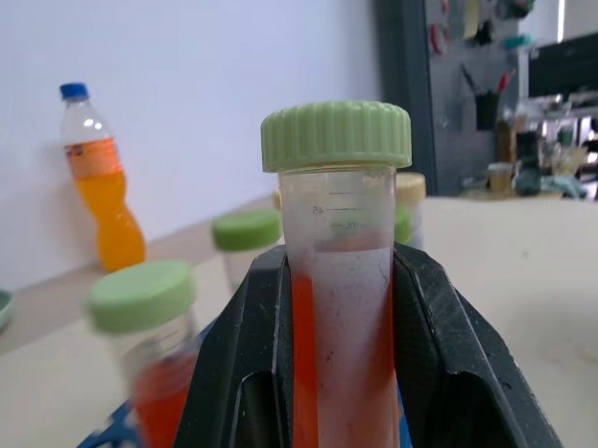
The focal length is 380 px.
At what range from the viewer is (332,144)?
7.3 cm

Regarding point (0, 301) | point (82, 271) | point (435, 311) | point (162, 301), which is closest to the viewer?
point (435, 311)

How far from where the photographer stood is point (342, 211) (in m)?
0.079

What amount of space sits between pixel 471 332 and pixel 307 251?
0.116ft

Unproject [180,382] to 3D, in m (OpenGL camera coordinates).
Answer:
(-0.042, -0.056, -0.135)

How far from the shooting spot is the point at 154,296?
0.119 metres

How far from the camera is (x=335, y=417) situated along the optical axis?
8.4 centimetres

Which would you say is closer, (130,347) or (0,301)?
(130,347)

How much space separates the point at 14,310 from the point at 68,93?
26.7 cm

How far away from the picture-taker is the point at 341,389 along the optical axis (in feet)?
0.270

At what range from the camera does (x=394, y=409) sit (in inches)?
3.47

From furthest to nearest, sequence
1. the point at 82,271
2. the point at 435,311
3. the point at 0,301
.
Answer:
the point at 82,271 > the point at 0,301 > the point at 435,311

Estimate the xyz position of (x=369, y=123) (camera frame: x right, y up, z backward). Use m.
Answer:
(0.013, 0.019, -0.072)

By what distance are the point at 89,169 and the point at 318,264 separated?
1.565 feet

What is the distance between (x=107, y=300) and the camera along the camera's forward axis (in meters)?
0.117

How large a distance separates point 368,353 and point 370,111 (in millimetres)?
50

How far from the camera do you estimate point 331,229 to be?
79 mm

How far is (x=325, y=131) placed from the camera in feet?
0.239

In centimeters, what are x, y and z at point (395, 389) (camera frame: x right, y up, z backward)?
(2.3, -3.9, -8.8)

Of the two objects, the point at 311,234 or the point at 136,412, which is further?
the point at 136,412

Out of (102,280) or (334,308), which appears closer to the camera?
(334,308)

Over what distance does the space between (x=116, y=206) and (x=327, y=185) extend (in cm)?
48.8

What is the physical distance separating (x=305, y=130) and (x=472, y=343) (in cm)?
4.8
